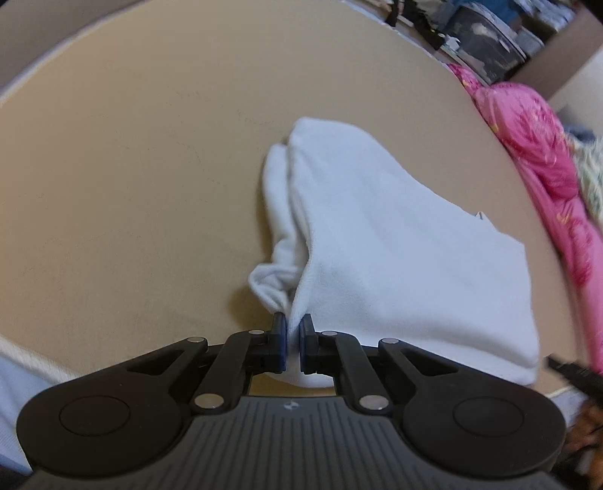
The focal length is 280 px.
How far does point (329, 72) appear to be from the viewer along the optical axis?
0.445 metres

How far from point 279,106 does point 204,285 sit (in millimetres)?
255

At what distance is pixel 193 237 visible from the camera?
0.214 m

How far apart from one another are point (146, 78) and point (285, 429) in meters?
0.381

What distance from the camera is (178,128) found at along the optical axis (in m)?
0.254

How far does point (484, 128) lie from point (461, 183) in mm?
663

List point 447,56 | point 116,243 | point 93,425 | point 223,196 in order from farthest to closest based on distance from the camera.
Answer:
1. point 447,56
2. point 223,196
3. point 116,243
4. point 93,425

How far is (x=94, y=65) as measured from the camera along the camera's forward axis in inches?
9.66

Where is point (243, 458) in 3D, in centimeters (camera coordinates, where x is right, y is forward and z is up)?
(-1.0, 4.3, -4.0)

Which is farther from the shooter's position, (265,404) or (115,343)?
(115,343)

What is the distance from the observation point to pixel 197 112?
0.895 feet

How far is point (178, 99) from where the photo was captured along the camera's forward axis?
0.271 m

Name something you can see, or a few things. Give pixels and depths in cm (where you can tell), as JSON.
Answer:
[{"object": "pink quilt", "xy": [534, 143]}, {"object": "tan table", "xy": [132, 188], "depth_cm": 20.8}, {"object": "small white garment", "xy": [396, 248]}]

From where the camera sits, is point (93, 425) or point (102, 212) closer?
point (93, 425)

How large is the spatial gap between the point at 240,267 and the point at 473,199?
476 millimetres

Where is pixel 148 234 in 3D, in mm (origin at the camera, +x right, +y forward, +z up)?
(-113, 200, 14)

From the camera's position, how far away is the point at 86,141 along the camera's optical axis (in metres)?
0.205

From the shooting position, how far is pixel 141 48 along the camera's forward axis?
0.953 ft
